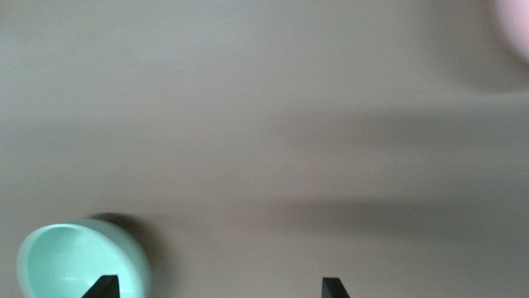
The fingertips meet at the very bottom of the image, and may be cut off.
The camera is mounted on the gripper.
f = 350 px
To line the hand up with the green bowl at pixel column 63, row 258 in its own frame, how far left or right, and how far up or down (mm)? 194 mm left; 77 mm down.
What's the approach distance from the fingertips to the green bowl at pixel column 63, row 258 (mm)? 216 mm.
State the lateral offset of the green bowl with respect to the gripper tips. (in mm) 194 mm left.
